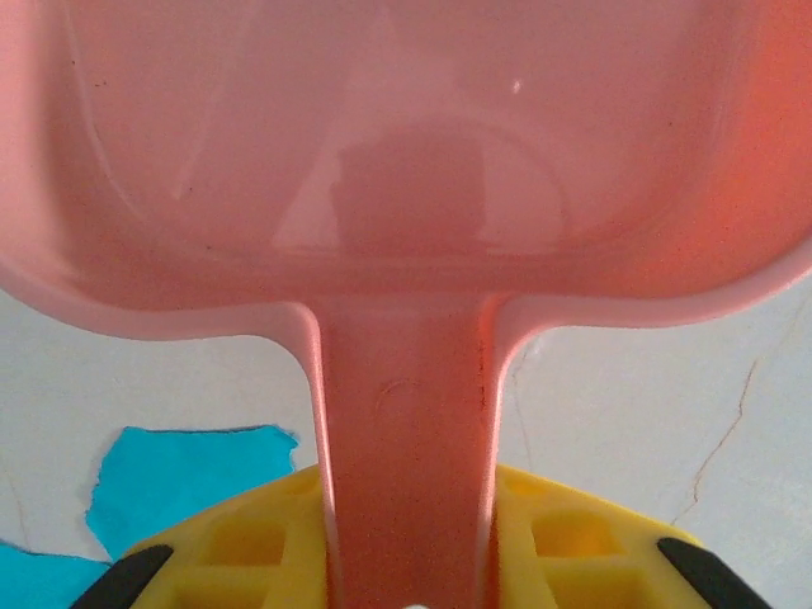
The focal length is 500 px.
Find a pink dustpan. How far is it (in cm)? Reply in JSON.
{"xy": [390, 189], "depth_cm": 9.7}
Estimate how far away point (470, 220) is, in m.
0.098
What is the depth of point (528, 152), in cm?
9.7
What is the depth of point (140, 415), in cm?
13.4
